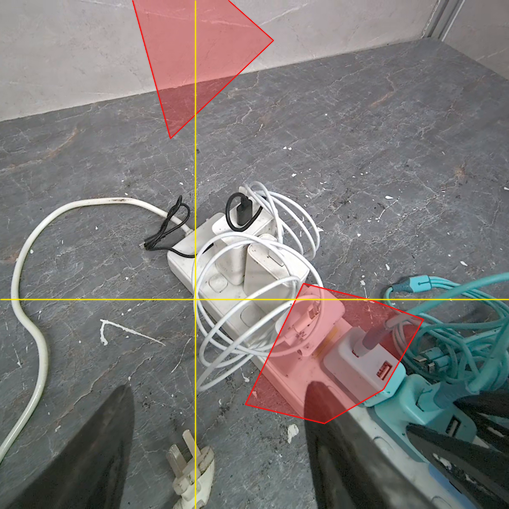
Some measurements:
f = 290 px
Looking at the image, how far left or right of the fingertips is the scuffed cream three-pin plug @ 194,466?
Left: 16 millimetres.

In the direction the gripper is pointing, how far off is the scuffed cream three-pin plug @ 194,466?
About 50 millimetres.

